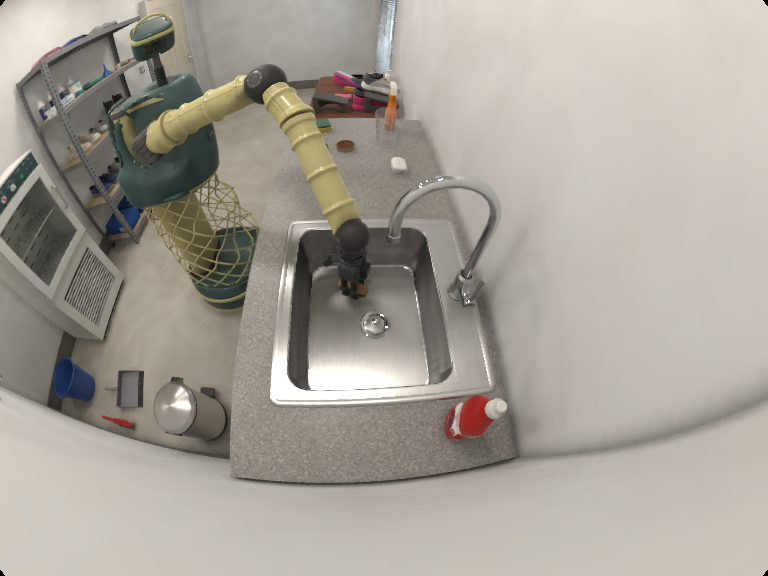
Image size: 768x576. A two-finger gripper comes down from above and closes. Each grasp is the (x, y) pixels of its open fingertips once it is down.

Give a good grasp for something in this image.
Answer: [[479, 391], [504, 429]]

